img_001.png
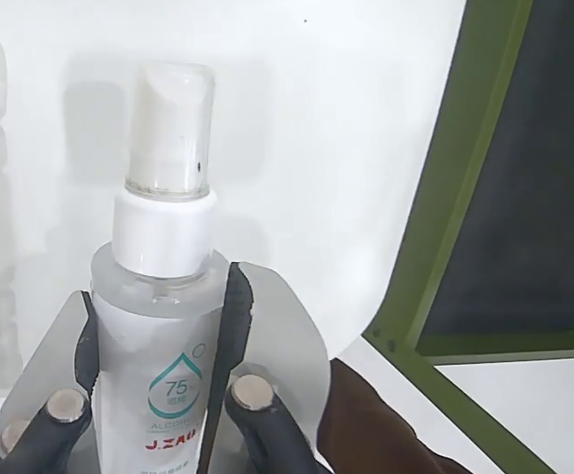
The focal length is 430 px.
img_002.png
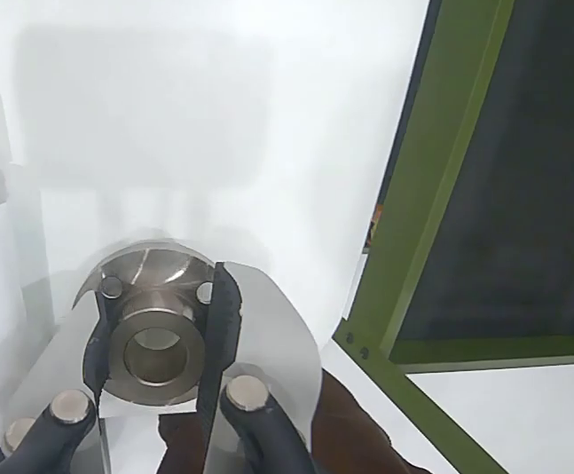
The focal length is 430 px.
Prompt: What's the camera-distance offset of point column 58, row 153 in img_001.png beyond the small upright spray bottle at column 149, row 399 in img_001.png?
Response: 29 mm

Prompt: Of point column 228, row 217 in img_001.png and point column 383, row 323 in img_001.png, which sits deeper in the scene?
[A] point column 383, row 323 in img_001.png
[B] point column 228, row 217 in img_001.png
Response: A

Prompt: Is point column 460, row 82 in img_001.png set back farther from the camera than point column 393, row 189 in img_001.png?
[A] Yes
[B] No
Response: A

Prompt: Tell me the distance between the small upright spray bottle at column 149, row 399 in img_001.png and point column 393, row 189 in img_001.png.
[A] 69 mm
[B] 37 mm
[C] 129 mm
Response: C

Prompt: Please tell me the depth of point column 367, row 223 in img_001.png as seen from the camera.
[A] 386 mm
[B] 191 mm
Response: B

